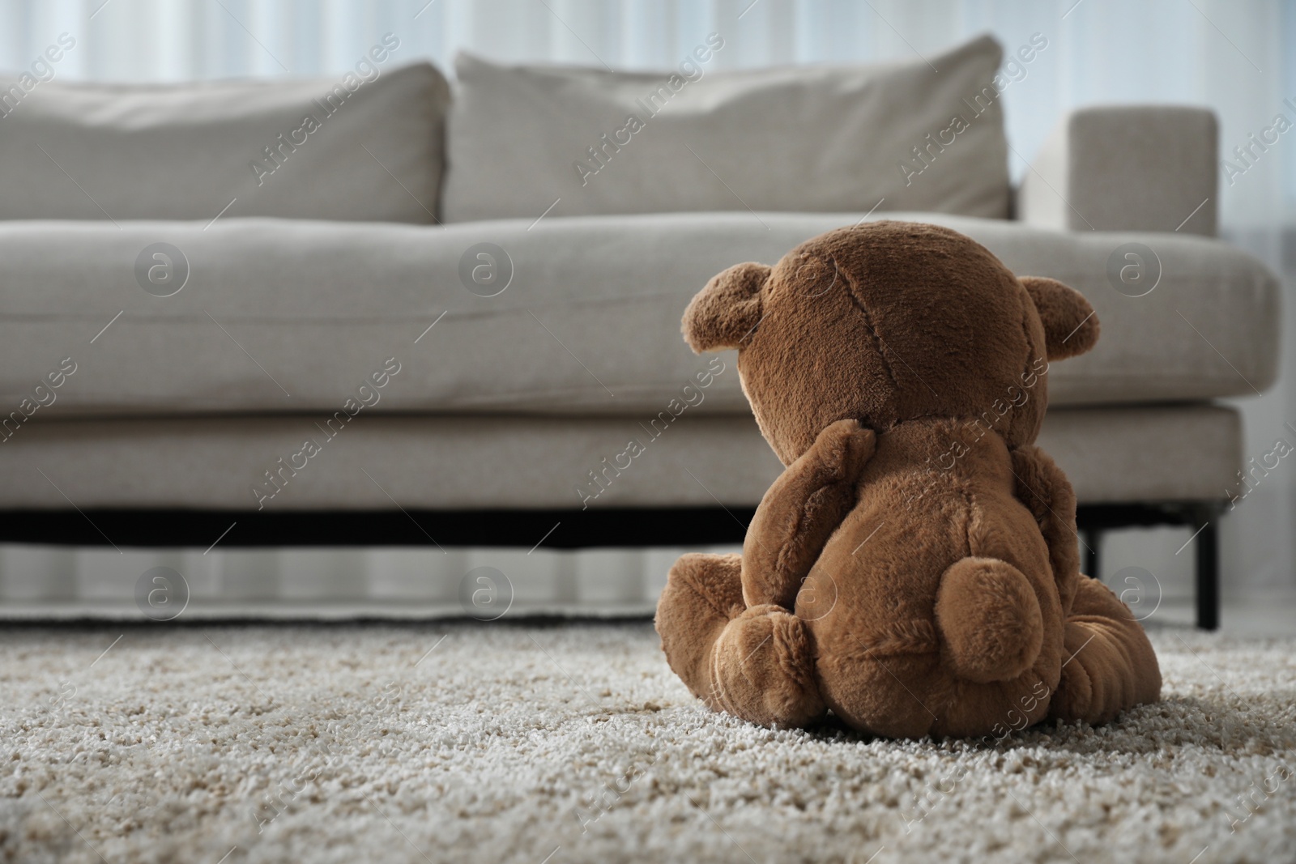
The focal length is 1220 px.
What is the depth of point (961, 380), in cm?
76.6
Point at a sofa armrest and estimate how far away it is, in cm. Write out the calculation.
Location: (1127, 172)
Edge pixels: (1023, 185), (1217, 157)
Span in pixels = √((1217 − 1023)² + (185 − 157)²) = 196 px
Real span ≈ 24.1 cm
Depth = focal length × real span ÷ span in pixels = 1220 × 24.1 ÷ 196 = 150.0 cm
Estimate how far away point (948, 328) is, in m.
0.766
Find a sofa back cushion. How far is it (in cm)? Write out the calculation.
Location: (730, 138)
Edge pixels: (450, 142), (1002, 131)
Span in pixels = √((1002 − 450)² + (142 − 131)²) = 552 px
Real span ≈ 82.4 cm
Depth = focal length × real span ÷ span in pixels = 1220 × 82.4 ÷ 552 = 182.1 cm
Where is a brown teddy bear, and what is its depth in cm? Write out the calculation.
Location: (902, 501)
Edge pixels: (859, 226), (937, 734)
Span in pixels = √((937 − 859)² + (734 − 226)²) = 514 px
Real span ≈ 32.1 cm
Depth = focal length × real span ÷ span in pixels = 1220 × 32.1 ÷ 514 = 76.2 cm
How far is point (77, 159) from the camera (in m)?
1.836
